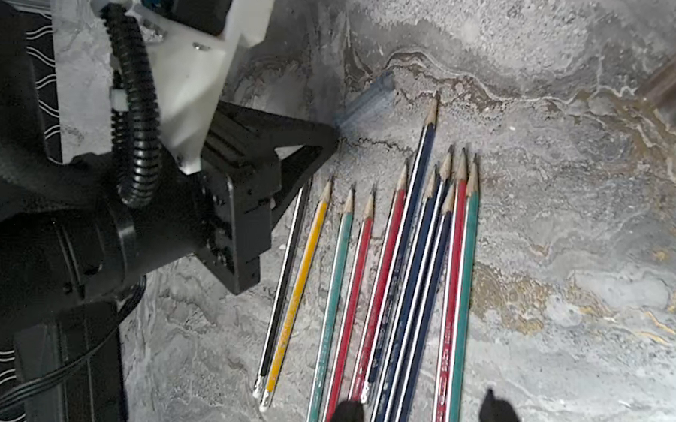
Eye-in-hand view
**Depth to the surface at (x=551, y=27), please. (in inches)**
around 8.3 inches

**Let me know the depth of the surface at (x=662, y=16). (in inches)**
around 6.8 inches

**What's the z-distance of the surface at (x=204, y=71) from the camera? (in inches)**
around 9.8 inches

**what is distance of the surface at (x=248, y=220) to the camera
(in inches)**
around 10.5 inches

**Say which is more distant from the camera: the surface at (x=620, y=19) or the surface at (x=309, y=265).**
the surface at (x=309, y=265)

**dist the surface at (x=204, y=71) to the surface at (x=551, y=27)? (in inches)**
around 6.4 inches

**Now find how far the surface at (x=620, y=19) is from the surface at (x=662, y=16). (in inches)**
around 0.7 inches

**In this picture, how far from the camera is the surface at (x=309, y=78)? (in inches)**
around 13.9 inches

